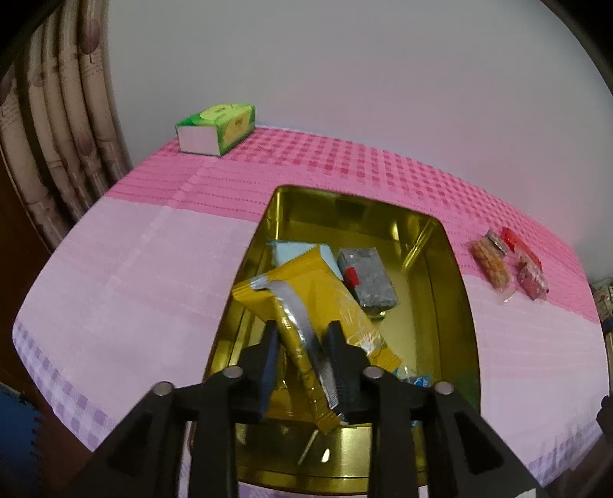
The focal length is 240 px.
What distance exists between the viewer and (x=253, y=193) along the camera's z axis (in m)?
0.294

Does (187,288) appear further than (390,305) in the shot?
Yes

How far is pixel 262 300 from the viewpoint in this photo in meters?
0.132

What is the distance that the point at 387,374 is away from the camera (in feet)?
0.248

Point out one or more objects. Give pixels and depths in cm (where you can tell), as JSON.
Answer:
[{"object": "yellow snack packet", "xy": [307, 291], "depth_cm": 14.1}, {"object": "curtain", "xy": [58, 134]}, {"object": "grey packet", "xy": [368, 278], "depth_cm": 18.9}, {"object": "open gold tin", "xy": [456, 268], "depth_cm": 17.8}, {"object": "green tissue box", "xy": [217, 128], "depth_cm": 31.4}, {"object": "light blue packet", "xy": [291, 249], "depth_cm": 20.1}]

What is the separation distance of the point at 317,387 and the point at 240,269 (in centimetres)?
9.3

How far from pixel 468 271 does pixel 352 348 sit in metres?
0.242

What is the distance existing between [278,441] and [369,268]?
155 millimetres

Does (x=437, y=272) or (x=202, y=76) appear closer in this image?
(x=437, y=272)

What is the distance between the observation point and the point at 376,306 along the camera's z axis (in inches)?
6.91

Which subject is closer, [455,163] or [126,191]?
[126,191]

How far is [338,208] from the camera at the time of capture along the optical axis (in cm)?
23.7

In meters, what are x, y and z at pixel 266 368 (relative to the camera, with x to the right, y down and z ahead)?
(-0.014, 0.040, 0.084)

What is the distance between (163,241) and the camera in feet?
0.758

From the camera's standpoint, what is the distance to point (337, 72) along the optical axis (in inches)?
13.07

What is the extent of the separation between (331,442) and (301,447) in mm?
22

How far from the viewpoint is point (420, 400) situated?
6.4cm

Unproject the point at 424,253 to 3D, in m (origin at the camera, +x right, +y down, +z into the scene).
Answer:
(0.135, -0.013, 0.238)
